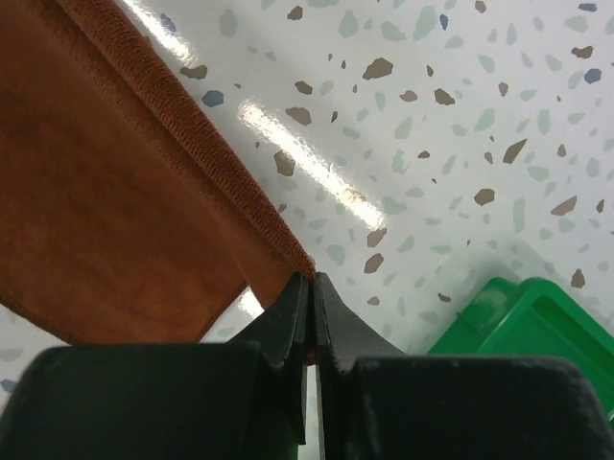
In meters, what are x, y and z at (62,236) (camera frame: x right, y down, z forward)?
(-0.178, 0.000, 0.265)

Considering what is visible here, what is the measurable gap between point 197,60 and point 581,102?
12.50 inches

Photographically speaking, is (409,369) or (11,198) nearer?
(409,369)

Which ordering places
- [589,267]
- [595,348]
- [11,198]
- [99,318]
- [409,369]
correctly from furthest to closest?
1. [589,267]
2. [595,348]
3. [99,318]
4. [11,198]
5. [409,369]

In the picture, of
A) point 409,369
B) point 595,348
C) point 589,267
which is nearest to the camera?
point 409,369

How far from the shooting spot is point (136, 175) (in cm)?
26.0

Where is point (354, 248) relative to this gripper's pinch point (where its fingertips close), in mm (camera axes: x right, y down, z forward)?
(35, -7, 168)

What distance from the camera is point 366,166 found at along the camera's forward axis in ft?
1.00

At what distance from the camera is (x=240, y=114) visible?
0.28 m

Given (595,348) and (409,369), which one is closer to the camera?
(409,369)

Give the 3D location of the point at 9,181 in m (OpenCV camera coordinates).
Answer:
(-0.203, -0.036, 0.248)

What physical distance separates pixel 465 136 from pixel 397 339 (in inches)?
7.31

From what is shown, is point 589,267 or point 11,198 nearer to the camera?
point 11,198

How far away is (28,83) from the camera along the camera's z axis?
233 millimetres

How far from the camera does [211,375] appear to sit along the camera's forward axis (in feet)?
0.11

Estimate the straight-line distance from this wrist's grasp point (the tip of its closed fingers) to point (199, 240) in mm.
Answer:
156

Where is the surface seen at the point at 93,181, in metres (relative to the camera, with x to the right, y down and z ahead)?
(-0.152, -0.037, 0.258)

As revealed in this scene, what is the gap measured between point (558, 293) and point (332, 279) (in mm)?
174

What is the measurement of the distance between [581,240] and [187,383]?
1.335ft

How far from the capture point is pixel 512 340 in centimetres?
35.9

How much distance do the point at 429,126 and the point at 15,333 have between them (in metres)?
0.37

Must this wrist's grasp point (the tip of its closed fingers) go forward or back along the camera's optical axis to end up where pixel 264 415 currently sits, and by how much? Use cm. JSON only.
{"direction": "back", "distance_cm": 10.4}

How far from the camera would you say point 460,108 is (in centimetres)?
30.6

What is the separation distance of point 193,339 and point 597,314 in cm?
38.0

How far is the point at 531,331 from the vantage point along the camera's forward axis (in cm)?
35.8

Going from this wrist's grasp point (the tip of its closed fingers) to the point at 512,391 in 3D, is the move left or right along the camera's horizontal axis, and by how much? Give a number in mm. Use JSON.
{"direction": "right", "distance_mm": 18}

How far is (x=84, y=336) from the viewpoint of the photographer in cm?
28.7
